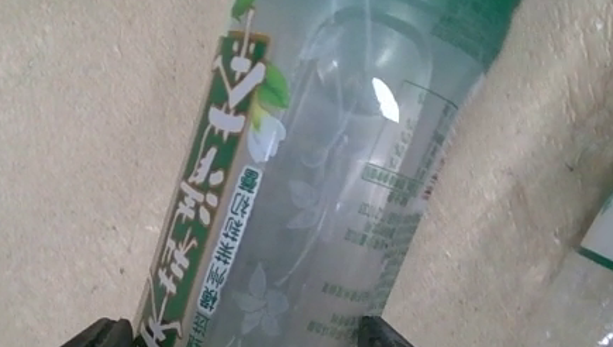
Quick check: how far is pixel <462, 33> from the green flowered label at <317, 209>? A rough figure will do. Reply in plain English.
It comes to 4 centimetres.
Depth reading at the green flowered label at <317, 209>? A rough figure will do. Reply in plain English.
About 12 centimetres.
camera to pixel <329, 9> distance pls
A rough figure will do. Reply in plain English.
The camera is 12 centimetres from pixel <329, 9>.
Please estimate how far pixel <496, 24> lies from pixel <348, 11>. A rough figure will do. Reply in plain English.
About 3 centimetres, straight-line.
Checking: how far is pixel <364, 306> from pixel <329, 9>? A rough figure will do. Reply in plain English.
6 centimetres
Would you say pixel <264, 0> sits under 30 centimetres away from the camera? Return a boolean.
True
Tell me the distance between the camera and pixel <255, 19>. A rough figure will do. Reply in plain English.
It's 12 centimetres away.
